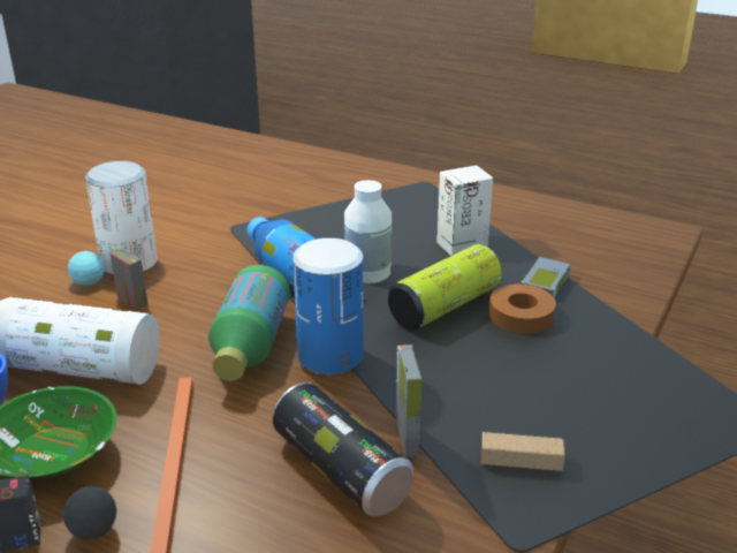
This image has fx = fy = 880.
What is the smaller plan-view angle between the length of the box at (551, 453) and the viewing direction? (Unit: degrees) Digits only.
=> 83
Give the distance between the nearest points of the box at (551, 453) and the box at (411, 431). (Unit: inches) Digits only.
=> 2.1
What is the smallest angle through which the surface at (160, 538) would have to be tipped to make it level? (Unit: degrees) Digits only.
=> 1
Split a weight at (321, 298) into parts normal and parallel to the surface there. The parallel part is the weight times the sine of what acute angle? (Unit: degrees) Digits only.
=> 90
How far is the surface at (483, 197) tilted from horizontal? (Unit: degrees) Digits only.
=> 90
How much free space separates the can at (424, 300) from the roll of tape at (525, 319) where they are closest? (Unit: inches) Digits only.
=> 0.3
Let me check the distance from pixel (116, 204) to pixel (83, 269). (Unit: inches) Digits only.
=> 3.3
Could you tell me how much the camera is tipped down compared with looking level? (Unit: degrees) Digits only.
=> 30
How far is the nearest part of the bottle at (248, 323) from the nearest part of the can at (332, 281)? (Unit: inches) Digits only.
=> 0.9
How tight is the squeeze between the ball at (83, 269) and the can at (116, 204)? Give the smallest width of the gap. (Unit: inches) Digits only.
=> 0.2
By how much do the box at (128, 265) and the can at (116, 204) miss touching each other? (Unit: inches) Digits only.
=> 1.3
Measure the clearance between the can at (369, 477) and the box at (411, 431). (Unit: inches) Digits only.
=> 0.9
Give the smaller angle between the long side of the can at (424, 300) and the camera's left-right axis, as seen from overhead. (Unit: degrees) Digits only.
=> 43
